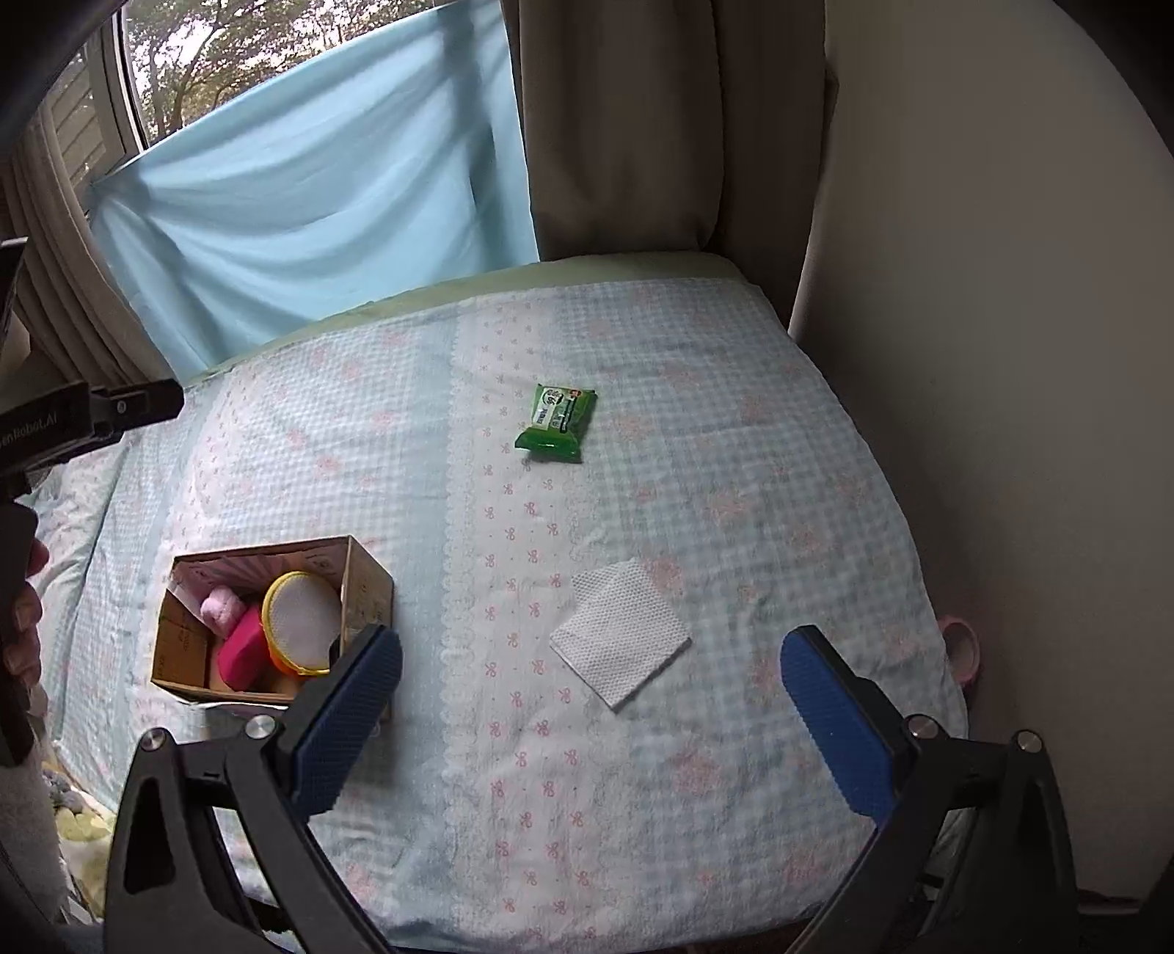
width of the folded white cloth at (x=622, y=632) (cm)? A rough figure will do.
Roughly 11cm
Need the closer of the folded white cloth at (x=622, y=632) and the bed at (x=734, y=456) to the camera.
The folded white cloth
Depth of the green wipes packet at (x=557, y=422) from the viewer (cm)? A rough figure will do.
Roughly 53cm
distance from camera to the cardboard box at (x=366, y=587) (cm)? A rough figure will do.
Roughly 40cm
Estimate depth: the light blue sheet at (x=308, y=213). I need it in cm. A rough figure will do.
Roughly 76cm
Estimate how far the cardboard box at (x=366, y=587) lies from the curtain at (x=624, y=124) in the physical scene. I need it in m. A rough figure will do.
Roughly 0.81m
